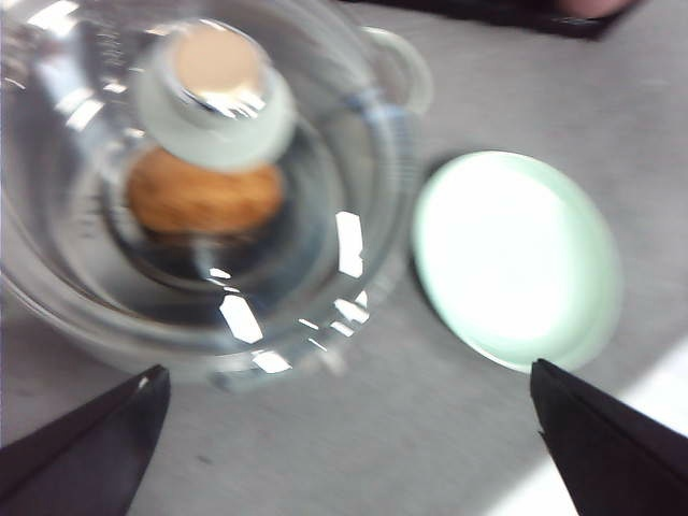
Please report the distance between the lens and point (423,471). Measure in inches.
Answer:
15.1 in
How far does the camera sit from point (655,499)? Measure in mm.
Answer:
72 mm
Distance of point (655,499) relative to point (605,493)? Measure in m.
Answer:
0.011 m
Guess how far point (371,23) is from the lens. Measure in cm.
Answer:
49.1 cm
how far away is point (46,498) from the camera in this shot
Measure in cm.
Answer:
7.1 cm
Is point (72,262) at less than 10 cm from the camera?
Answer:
No
